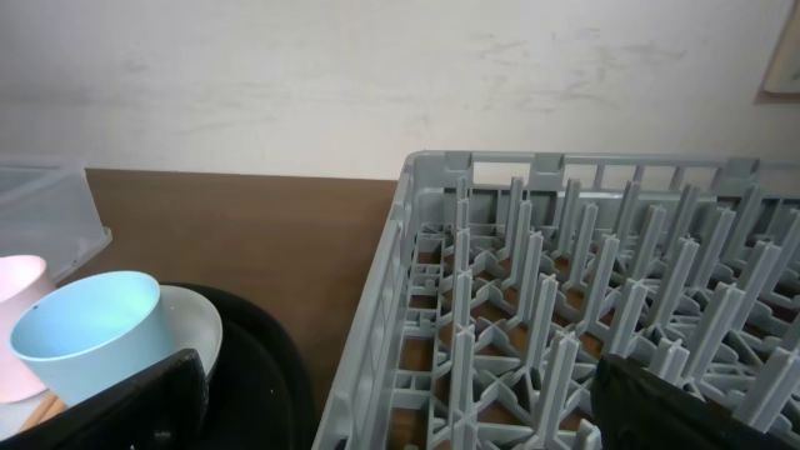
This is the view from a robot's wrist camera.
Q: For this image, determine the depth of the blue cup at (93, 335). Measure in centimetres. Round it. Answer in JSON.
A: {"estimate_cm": 27}
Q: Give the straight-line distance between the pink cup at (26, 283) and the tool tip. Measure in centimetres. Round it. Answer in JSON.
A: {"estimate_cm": 32}
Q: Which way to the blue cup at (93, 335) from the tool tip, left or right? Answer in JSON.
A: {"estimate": "left"}
